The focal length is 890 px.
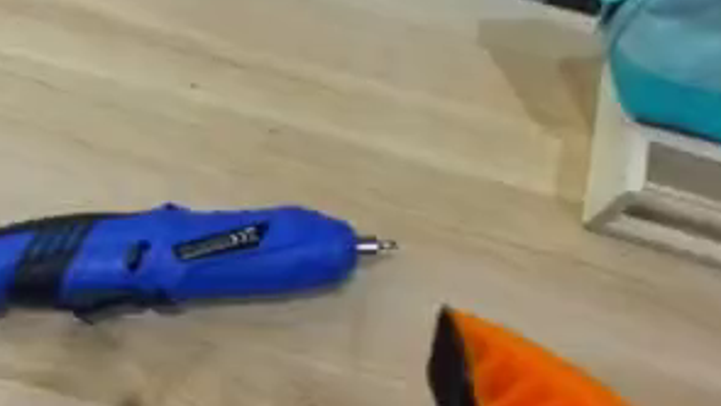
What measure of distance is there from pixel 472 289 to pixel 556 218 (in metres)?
0.070

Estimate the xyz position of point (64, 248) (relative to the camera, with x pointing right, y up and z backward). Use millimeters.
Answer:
(-146, -22, -427)

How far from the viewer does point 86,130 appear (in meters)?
0.495

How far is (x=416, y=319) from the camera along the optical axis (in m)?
0.499

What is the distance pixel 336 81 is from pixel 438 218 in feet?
0.337

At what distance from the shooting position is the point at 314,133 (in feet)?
1.733

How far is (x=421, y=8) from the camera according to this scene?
57.9 cm

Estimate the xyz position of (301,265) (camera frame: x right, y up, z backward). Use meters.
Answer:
(-0.030, -0.032, -0.457)

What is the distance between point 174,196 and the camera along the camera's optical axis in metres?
0.493

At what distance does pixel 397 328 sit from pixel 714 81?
0.673 feet

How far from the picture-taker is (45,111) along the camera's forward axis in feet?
1.618

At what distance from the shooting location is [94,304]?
1.439 ft

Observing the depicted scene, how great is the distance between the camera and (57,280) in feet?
1.388

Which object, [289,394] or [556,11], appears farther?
[556,11]

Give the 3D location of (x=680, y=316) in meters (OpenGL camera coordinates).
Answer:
(0.179, -0.065, -0.538)

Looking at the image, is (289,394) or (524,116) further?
(524,116)

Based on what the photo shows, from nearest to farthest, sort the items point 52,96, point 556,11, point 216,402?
1. point 216,402
2. point 52,96
3. point 556,11

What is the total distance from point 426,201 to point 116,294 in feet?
0.622

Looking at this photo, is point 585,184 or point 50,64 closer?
point 50,64

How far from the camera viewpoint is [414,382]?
0.485m

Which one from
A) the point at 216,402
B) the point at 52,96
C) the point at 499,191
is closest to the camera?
the point at 216,402

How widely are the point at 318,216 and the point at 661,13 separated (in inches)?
7.64

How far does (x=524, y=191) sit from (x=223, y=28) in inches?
7.99
